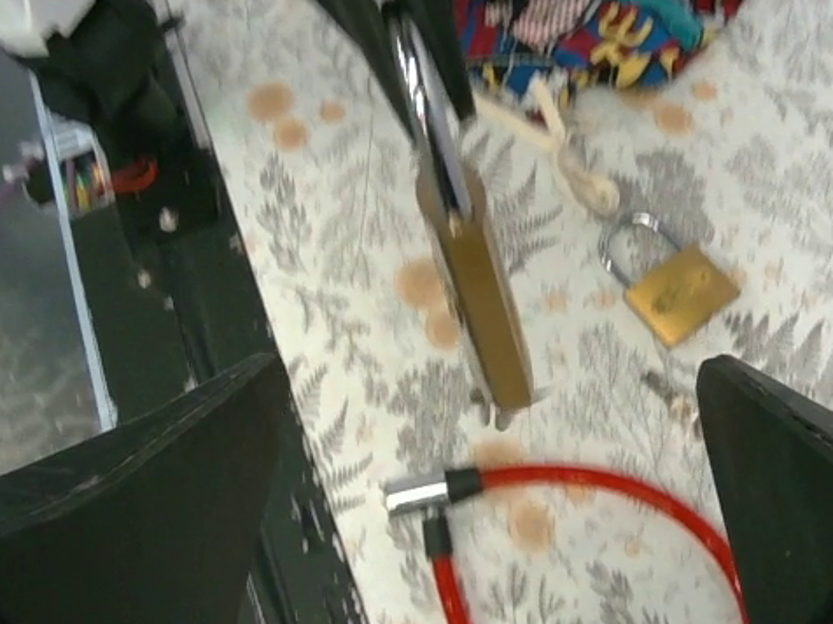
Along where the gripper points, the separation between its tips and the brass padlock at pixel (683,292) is 246 millimetres.
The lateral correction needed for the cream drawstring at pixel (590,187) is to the right.
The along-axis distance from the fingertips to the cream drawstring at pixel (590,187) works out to 336 millimetres.
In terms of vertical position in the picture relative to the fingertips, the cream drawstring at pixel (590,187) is further up.
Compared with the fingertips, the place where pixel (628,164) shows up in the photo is higher.
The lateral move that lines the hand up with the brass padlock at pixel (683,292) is 129 millimetres right.
